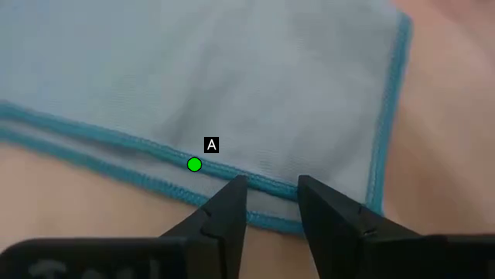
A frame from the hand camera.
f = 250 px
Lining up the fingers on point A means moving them 3.5 centimeters left and 0.6 centimeters up.
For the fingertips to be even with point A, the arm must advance 0.6 centimeters.
